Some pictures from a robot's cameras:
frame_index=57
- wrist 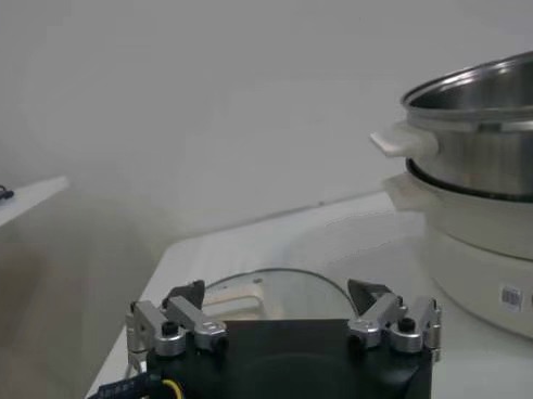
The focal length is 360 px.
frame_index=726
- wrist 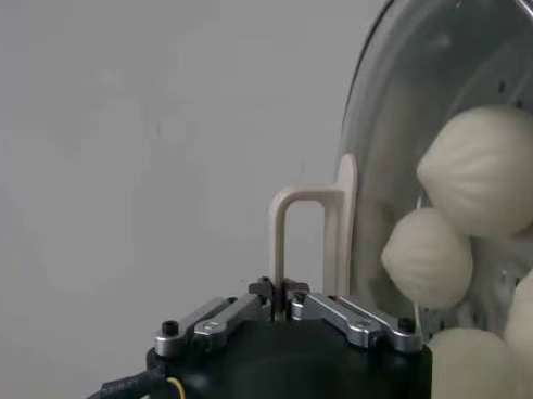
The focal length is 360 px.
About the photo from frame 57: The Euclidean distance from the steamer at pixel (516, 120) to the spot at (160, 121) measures 588 mm.
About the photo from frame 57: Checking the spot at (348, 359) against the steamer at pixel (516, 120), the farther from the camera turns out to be the steamer at pixel (516, 120).
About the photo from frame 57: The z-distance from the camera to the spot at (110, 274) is 806 mm.
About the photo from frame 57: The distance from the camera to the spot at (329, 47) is 645 mm.
